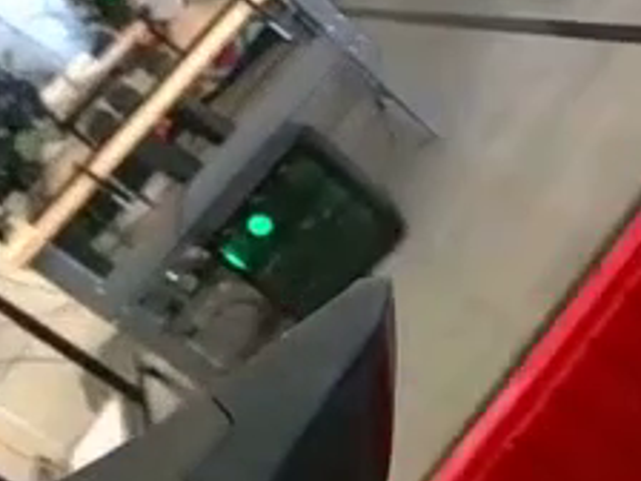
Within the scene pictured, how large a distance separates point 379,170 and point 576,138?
3.236 ft

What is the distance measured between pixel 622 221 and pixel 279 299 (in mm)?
1198

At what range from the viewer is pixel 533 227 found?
2461 millimetres

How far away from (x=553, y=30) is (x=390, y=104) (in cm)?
67.2

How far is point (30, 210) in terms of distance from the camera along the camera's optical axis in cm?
308.5

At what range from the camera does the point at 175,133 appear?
3116 millimetres

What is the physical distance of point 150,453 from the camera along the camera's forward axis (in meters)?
0.069

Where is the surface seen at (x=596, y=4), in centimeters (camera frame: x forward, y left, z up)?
(299.1, -93.4, 79.8)

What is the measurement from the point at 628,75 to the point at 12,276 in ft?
7.317

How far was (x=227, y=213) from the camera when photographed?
9.715ft

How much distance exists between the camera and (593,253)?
2.193 m

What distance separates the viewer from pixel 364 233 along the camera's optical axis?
303.7 cm

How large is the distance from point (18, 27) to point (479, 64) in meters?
1.654

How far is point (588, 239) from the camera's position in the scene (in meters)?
2.243

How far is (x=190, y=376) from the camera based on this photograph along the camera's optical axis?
10.651 feet

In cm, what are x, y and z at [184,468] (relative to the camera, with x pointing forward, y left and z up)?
(6.6, 0.9, -1.5)

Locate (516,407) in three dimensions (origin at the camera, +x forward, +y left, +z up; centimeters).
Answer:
(47.4, -10.1, -8.6)

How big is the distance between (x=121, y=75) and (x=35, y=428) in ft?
4.632
